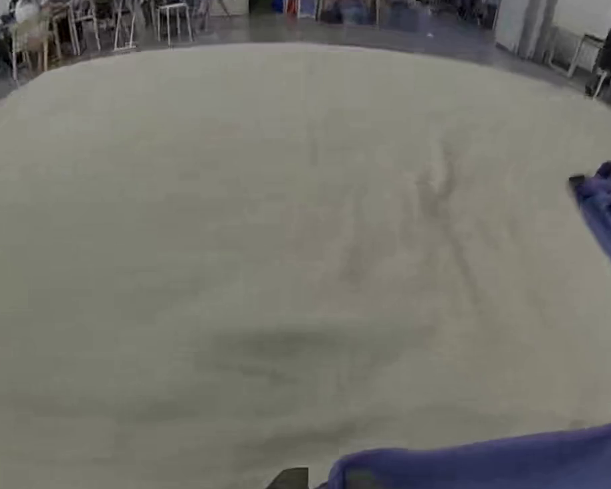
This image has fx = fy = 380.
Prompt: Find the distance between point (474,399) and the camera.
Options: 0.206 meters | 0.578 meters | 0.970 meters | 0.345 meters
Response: 0.206 meters

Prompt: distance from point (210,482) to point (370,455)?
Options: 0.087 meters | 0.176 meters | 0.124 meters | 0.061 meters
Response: 0.087 meters

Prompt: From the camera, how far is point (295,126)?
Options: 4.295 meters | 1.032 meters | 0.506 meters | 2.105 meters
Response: 0.506 meters

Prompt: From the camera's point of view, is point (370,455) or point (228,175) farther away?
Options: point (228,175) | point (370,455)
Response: point (228,175)

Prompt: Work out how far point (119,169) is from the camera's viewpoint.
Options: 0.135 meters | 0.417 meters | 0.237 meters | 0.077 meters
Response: 0.417 meters

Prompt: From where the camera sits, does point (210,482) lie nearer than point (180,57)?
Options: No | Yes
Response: Yes

